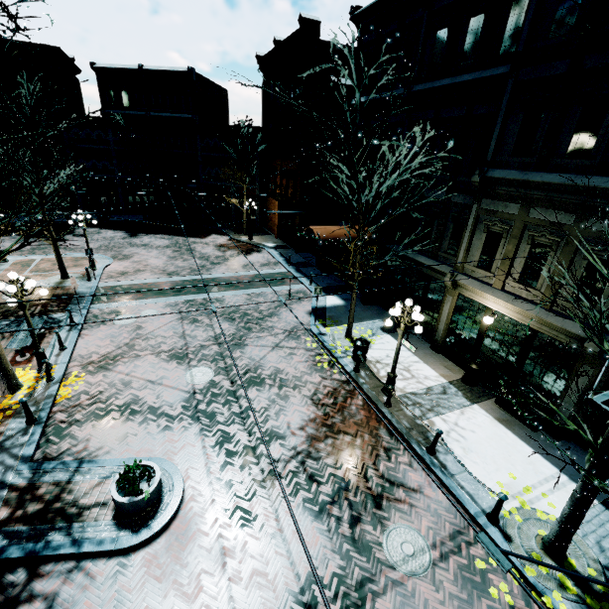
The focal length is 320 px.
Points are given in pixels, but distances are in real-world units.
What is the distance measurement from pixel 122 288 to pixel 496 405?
1925 centimetres

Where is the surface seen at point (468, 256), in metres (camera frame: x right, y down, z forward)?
(6.28, -1.83, 12.25)

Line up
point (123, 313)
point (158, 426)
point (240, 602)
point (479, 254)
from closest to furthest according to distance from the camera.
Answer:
point (240, 602)
point (158, 426)
point (479, 254)
point (123, 313)

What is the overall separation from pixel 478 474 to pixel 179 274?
19052 millimetres

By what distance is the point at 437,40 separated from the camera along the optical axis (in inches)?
502

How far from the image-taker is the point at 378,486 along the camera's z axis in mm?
8271

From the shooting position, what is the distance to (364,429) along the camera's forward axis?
32.7ft

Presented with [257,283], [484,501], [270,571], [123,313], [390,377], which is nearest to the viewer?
[270,571]

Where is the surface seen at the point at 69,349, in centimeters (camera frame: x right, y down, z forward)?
(-926, 179, 1239)

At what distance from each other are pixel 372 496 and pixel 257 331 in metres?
8.70

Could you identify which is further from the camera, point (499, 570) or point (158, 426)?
point (158, 426)

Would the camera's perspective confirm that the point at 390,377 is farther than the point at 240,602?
Yes

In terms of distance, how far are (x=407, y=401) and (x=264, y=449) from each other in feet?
17.1

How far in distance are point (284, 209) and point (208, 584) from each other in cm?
2660

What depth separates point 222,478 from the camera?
8.15 meters

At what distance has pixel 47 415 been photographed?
940 centimetres

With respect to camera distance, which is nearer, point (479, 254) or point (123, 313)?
point (479, 254)

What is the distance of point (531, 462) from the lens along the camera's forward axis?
9.13 metres

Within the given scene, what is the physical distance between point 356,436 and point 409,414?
2090mm

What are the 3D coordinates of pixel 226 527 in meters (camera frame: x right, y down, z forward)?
(-1.75, 5.01, 7.11)

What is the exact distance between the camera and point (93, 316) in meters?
15.1

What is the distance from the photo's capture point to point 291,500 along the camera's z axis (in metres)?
7.77

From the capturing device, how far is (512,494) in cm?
819
